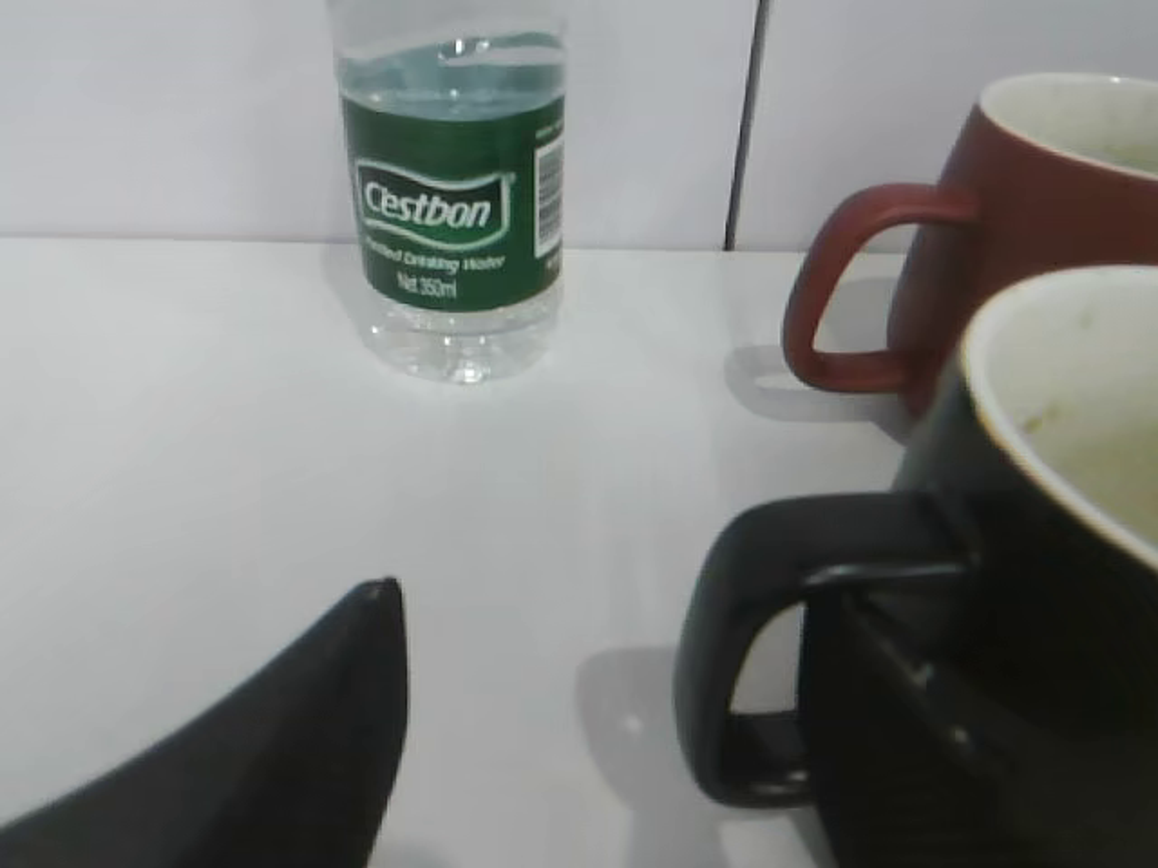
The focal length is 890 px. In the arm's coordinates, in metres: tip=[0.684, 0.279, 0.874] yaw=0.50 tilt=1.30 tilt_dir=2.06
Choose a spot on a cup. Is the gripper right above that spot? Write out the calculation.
Cup: at (1046, 188)
Where the gripper would land: (586, 836)
Offset right in the image: about 0.096 m
Offset up in the image: about 0.106 m
Image right, in the arm's axes = (cos(yaw), sin(yaw)) = (cos(0.50), sin(0.50)) = (0.878, 0.479)
Image up, in the arm's axes = (-sin(yaw), cos(yaw)) = (-0.479, 0.878)
Move = offset right * image right + offset up * image up = 0.096 * (0.878, 0.479) + 0.106 * (-0.479, 0.878) = (0.034, 0.139) m
Target = tip + move = (0.684, 0.279) + (0.034, 0.139) = (0.718, 0.418) m
Length of the move = sqrt(0.034^2 + 0.139^2) = 0.143 m
Lined up (within 0.02 m)? 0.143 >= 0.02, so no
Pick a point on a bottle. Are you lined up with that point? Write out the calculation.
Bottle: at (447, 82)
Where the gripper would land: (586, 836)
Offset right in the image: about -0.036 m
Offset up in the image: about 0.135 m
Image right, in the arm's axes = (cos(yaw), sin(yaw)) = (cos(0.50), sin(0.50)) = (0.878, 0.479)
Image up, in the arm's axes = (-sin(yaw), cos(yaw)) = (-0.479, 0.878)
Move = offset right * image right + offset up * image up = -0.036 * (0.878, 0.479) + 0.135 * (-0.479, 0.878) = (-0.096, 0.101) m
Target = tip + move = (0.684, 0.279) + (-0.096, 0.101) = (0.588, 0.380) m
Length of the move = sqrt((-0.096)^2 + 0.101^2) = 0.139 m
Lined up (within 0.02 m)? 0.139 >= 0.02, so no
